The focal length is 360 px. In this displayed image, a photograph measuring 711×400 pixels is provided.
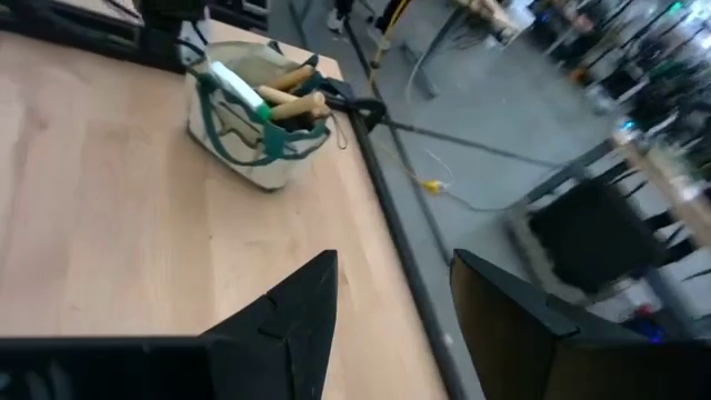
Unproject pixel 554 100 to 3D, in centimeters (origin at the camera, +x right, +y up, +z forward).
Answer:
(282.6, 147.2, 511.1)

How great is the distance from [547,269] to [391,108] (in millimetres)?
1542

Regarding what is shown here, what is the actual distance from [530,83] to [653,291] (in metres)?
3.743

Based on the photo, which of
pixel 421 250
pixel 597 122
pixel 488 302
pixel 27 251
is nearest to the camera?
pixel 488 302

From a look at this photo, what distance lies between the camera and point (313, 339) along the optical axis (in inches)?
2.95

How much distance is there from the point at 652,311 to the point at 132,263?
2689 mm

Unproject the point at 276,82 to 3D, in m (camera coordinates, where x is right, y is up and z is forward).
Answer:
(-0.110, 0.162, 0.483)

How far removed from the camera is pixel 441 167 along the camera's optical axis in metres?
2.598

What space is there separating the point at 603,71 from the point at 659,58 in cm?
61.1

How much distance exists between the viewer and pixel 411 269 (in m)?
0.595

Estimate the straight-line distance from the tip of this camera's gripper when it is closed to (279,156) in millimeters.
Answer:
375

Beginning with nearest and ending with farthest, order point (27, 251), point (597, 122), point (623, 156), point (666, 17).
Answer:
point (27, 251)
point (623, 156)
point (666, 17)
point (597, 122)

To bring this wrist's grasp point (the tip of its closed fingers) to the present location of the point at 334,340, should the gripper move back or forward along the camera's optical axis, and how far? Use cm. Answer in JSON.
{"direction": "forward", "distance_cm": 35.9}

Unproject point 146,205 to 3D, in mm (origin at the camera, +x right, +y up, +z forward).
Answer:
(-260, -2, 439)

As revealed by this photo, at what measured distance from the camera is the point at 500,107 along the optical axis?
155.88 inches

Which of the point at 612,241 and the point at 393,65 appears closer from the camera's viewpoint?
the point at 612,241

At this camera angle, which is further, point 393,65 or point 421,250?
point 393,65

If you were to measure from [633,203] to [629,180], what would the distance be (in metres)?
0.738

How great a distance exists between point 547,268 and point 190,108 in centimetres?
235.3

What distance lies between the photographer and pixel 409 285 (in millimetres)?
587

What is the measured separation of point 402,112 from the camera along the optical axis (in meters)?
2.757

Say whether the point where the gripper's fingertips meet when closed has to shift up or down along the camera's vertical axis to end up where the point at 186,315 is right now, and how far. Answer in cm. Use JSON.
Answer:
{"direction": "down", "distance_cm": 10.5}

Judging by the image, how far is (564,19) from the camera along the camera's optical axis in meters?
5.112

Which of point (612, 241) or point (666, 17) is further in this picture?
point (666, 17)

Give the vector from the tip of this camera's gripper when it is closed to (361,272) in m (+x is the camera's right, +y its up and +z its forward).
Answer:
(-0.004, -0.088, 0.444)

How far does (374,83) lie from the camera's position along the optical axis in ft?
9.156

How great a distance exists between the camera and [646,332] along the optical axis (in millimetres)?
1948
